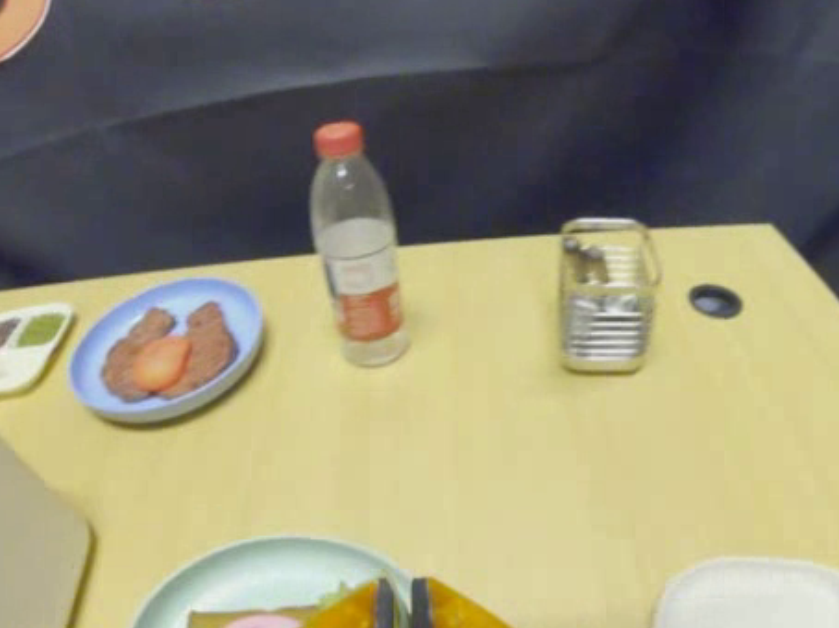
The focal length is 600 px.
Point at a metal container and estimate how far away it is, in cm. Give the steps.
Location: (605, 294)
Edges: (560, 296), (655, 296)
Apparent span = 655 - 560 = 95 px
True span: about 7.5 cm
Distance = focal length * true span / apparent span = 600 * 7.5 / 95 = 47.4 cm
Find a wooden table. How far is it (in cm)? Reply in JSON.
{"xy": [510, 466], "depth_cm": 40.7}
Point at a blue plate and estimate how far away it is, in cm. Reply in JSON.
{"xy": [167, 351], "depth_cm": 51.9}
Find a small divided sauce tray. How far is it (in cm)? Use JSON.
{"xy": [10, 348], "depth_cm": 57.2}
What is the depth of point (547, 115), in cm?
70.5
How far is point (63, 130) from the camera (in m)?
0.663
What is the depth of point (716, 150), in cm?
73.1
